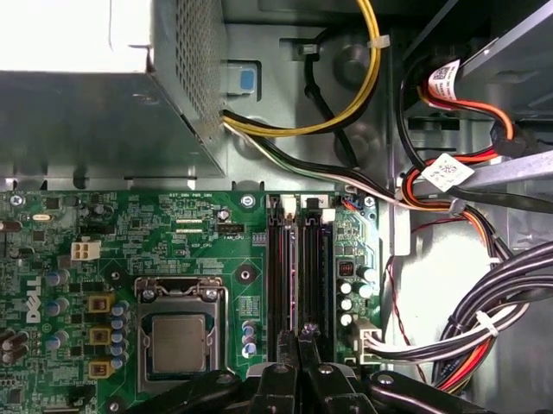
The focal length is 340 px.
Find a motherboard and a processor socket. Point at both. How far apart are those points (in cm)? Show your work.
Motherboard: at (198, 250), depth ≈ 20.1 cm
Processor socket: at (177, 340), depth ≈ 19.3 cm
Gap across the image ≈ 5.1 cm
Depth gap = 20.1 − 19.3 = 0.8 cm
Total distance = √(gap across the image² + depth gap²) = √(5.1² + 0.8²) = 5.2 cm
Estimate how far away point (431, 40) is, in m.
0.179
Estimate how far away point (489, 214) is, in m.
0.182
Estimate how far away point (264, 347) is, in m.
0.201
